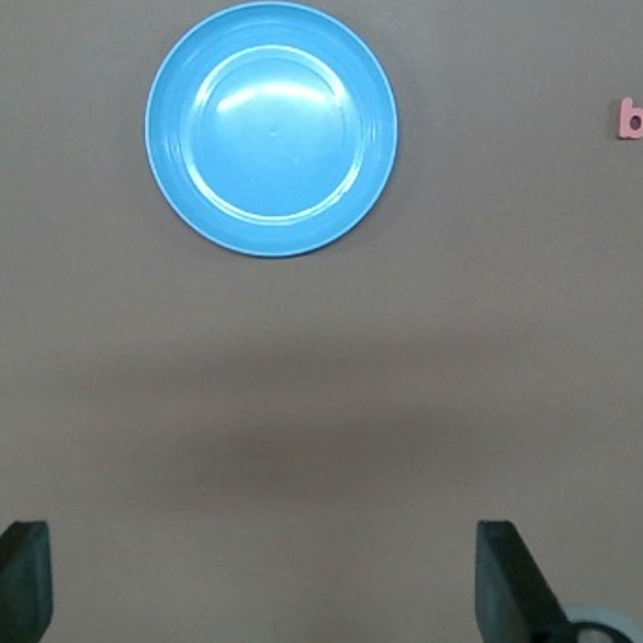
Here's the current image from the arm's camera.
- I'm about to grab the blue plate. How wide is it? No need to be exact. Tell me briefly.
- Around 20cm across.
